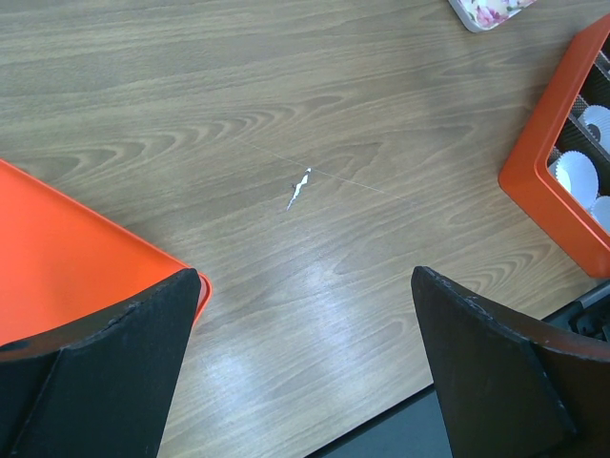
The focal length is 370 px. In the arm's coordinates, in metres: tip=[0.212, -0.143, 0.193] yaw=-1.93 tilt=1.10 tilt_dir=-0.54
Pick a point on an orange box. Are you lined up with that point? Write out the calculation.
Orange box: at (526, 178)
Where the gripper would land if lowered straight down: (236, 291)
Error right in the picture: about 0.312 m
Error up in the picture: about 0.125 m
Picture right, in the arm's axes = (cos(yaw), sin(yaw)) = (cos(-1.93), sin(-1.93)) = (-0.352, -0.936)
Picture up, in the arm's axes = (-sin(yaw), cos(yaw)) = (0.936, -0.352)
Move = error right * picture right + error up * picture up = 0.312 * (-0.352, -0.936) + 0.125 * (0.936, -0.352) = (0.007, -0.336) m
New position = tip + move = (0.212, -0.143) + (0.007, -0.336) = (0.219, -0.479) m
Distance to move = sqrt(0.007^2 + (-0.336)^2) = 0.336 m
Lined up (within 0.02 m)? 0.336 >= 0.02, so no
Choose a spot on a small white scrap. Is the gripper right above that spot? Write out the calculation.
Small white scrap: at (306, 176)
Where the gripper would land if lowered straight down: (236, 291)
Error right in the picture: about 0.064 m
Error up in the picture: about 0.109 m
Picture right, in the arm's axes = (cos(yaw), sin(yaw)) = (cos(-1.93), sin(-1.93)) = (-0.352, -0.936)
Picture up, in the arm's axes = (-sin(yaw), cos(yaw)) = (0.936, -0.352)
Move = error right * picture right + error up * picture up = 0.064 * (-0.352, -0.936) + 0.109 * (0.936, -0.352) = (0.079, -0.098) m
New position = tip + move = (0.212, -0.143) + (0.079, -0.098) = (0.291, -0.241) m
Distance to move = sqrt(0.079^2 + (-0.098)^2) = 0.126 m
Lined up (within 0.02 m)? 0.126 >= 0.02, so no
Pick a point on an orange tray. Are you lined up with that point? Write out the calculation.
Orange tray: at (71, 262)
Where the gripper would land if lowered straight down: (236, 291)
Error right in the picture: about -0.125 m
Error up in the picture: about 0.020 m
Picture right, in the arm's axes = (cos(yaw), sin(yaw)) = (cos(-1.93), sin(-1.93)) = (-0.352, -0.936)
Picture up, in the arm's axes = (-sin(yaw), cos(yaw)) = (0.936, -0.352)
Move = error right * picture right + error up * picture up = -0.125 * (-0.352, -0.936) + 0.020 * (0.936, -0.352) = (0.063, 0.110) m
New position = tip + move = (0.212, -0.143) + (0.063, 0.110) = (0.275, -0.033) m
Distance to move = sqrt(0.063^2 + 0.110^2) = 0.127 m
Lined up (within 0.02 m)? 0.127 >= 0.02, so no
